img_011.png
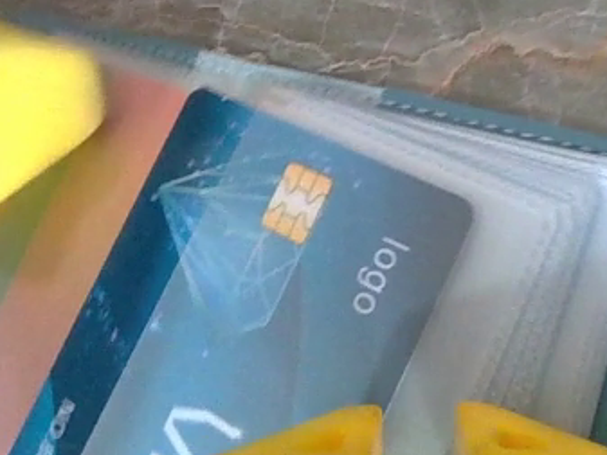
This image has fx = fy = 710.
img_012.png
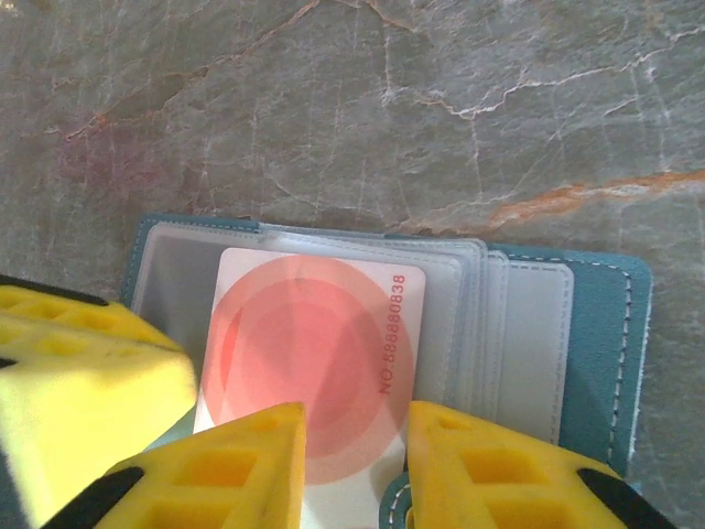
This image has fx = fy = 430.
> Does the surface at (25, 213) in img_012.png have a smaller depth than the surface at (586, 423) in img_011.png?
no
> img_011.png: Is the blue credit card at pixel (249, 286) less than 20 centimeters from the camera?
yes
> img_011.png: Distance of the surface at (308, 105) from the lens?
11.6 centimeters
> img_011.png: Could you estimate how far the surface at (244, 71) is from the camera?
13.2 centimeters
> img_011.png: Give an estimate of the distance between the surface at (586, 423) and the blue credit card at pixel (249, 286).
5.3 centimeters
